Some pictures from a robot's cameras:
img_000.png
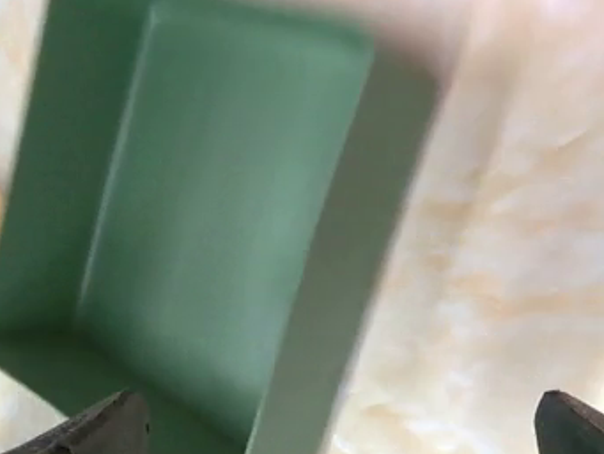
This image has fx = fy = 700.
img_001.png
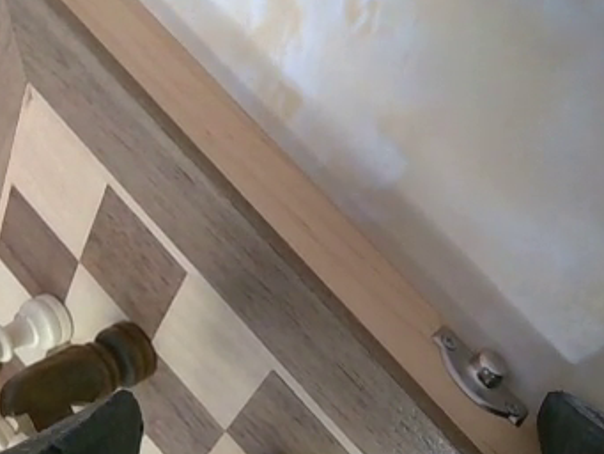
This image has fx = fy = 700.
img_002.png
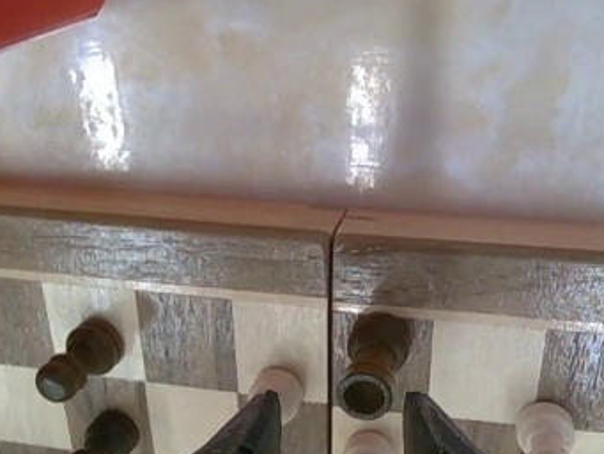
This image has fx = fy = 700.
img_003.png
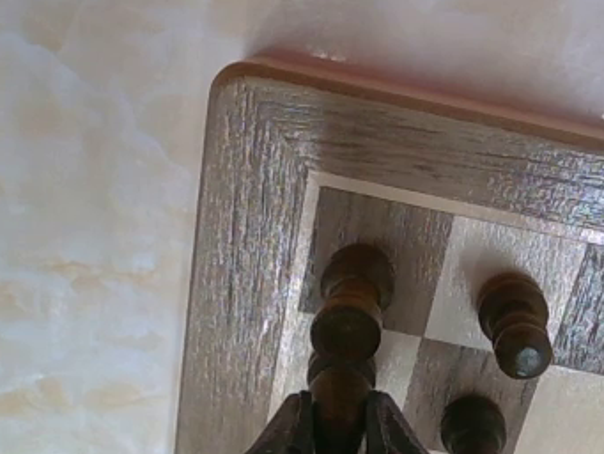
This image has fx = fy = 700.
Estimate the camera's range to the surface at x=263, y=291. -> 6.4in
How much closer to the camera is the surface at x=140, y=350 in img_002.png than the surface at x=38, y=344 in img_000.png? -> 6.8in
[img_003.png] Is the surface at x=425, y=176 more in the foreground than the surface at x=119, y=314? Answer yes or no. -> yes
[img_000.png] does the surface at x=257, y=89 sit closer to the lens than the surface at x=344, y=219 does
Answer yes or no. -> no
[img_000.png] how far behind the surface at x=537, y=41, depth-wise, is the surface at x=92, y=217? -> 5.3in
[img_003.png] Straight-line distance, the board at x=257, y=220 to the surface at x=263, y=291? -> 0.7in
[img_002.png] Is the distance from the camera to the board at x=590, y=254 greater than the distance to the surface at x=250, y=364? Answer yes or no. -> no
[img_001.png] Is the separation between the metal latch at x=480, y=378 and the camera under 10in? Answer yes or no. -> yes
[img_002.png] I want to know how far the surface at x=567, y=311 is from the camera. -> 6.8in
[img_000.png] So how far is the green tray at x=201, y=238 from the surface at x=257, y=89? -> 3.1in
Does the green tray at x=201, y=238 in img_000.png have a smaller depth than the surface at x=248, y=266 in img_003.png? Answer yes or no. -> no
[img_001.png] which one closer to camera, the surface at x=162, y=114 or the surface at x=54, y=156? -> the surface at x=162, y=114
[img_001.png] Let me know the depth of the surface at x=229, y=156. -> 6.2in
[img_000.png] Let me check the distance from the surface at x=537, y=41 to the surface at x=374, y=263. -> 4.2in
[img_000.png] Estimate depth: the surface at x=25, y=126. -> 13.9in
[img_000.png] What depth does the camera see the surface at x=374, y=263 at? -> 11.5in
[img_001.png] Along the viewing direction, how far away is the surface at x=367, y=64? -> 5.9in
